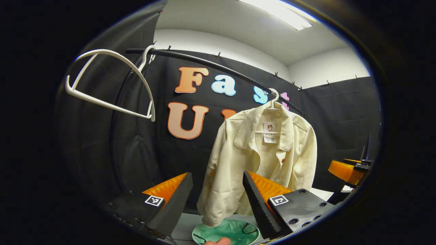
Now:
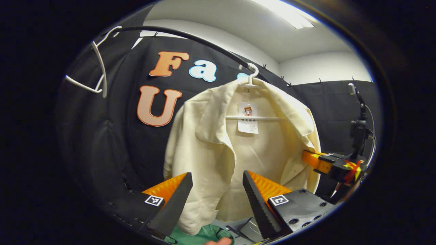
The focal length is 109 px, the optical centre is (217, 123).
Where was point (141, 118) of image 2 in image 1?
[172, 132]
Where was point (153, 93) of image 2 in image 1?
[182, 109]
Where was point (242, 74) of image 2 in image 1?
[259, 87]
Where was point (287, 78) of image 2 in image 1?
[297, 83]
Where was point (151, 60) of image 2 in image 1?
[174, 77]
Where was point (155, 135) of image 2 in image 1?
[186, 147]
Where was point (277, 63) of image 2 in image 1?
[285, 67]
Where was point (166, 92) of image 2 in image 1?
[194, 108]
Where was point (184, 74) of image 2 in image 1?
[207, 90]
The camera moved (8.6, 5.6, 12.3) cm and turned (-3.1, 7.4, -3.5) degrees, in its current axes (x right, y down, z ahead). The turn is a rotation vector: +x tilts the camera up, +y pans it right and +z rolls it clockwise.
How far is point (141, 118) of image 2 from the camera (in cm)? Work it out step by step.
Match in image 1: (172, 132)
Lens distortion: too large to triangulate
Depth by eye ≈ 67.3 cm
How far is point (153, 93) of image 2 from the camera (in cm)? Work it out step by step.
Match in image 1: (182, 109)
Lens distortion: too large to triangulate
Depth by eye ≈ 69.2 cm
